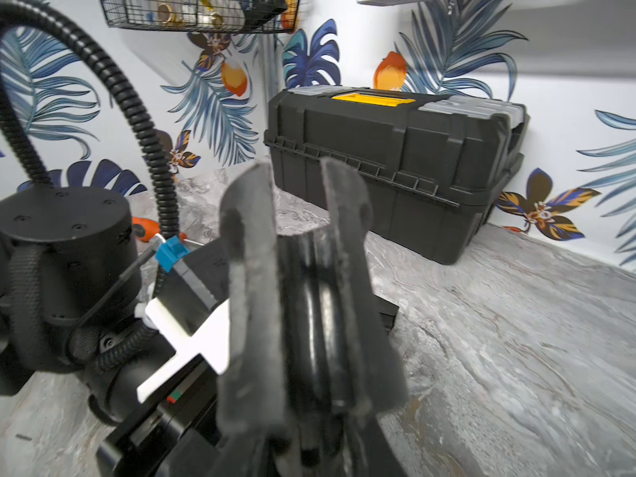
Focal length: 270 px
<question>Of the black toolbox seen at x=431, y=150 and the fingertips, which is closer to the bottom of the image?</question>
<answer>the fingertips</answer>
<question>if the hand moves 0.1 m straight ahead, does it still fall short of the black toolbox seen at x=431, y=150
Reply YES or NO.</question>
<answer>YES</answer>
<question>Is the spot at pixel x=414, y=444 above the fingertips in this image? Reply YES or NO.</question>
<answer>NO</answer>
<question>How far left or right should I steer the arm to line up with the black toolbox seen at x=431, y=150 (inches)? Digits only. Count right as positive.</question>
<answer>6</answer>
